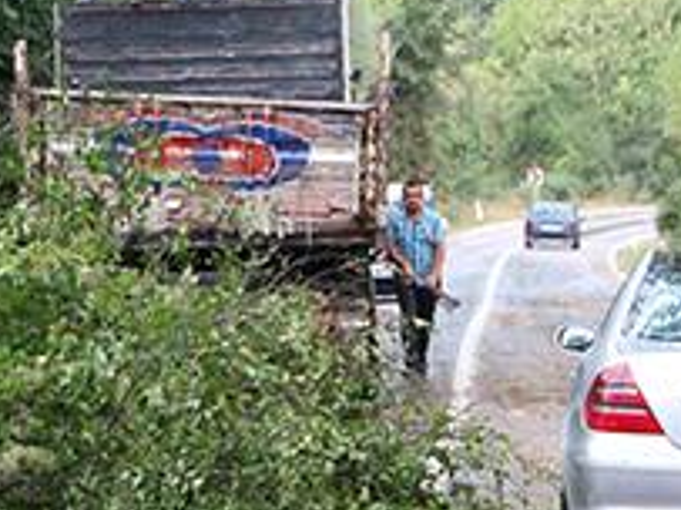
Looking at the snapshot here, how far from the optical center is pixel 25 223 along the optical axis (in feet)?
50.1

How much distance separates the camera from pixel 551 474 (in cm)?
1713

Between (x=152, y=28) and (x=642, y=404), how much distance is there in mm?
11008

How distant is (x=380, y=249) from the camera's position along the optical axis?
20.7m

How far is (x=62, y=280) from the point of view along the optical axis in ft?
45.4

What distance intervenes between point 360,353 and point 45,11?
12.5 m

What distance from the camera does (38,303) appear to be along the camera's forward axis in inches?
545

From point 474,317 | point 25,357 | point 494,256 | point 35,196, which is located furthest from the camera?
point 494,256

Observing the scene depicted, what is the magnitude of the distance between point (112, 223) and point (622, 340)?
512cm

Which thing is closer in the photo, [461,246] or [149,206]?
[149,206]

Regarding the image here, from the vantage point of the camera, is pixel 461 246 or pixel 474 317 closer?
pixel 474 317

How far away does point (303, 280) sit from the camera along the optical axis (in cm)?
1989

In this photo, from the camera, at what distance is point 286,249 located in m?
19.8

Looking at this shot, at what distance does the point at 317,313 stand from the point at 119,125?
361 centimetres

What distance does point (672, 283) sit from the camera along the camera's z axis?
41.6 feet

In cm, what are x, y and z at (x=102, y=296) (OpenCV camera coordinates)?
(-120, 21, 1392)

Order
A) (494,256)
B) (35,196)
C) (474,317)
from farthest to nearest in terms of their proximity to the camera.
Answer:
1. (494,256)
2. (474,317)
3. (35,196)

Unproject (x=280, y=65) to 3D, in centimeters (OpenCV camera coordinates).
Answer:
(-49, -153, 2229)

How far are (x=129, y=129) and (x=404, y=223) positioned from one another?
17.1ft

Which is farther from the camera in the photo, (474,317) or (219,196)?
(474,317)

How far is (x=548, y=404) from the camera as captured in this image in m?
23.0

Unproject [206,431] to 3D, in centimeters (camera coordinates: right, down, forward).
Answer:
(-65, 85, 1331)

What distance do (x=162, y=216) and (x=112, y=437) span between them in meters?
5.82
